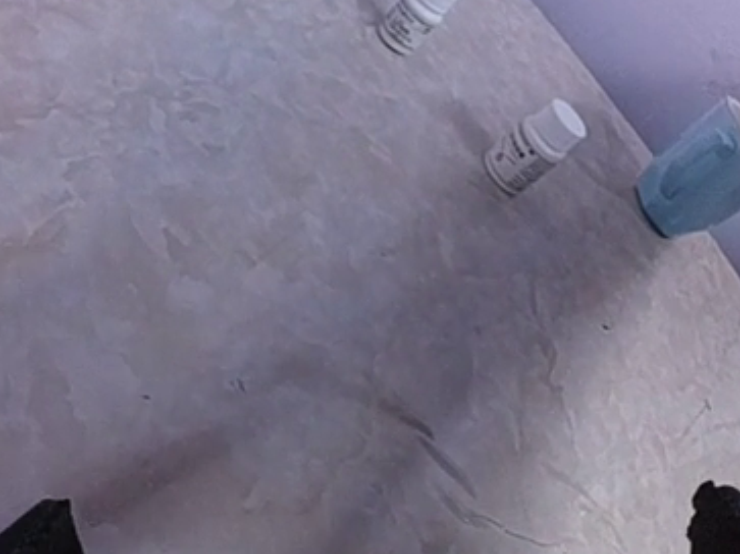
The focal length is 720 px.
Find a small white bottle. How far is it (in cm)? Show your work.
Location: (526, 153)
Opposite edges: (494, 179), (574, 113)
Apparent size = sqrt((574 - 494)^2 + (179 - 113)^2) = 104 px
Real size ≈ 6.3 cm
Distance = focal length * real size / apparent size = 720 * 6.3 / 104 = 43.6 cm
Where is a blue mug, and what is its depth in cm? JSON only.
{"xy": [722, 165], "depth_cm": 51.2}
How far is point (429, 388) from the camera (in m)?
0.300
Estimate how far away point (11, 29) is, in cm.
26.2
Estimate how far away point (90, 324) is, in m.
0.218
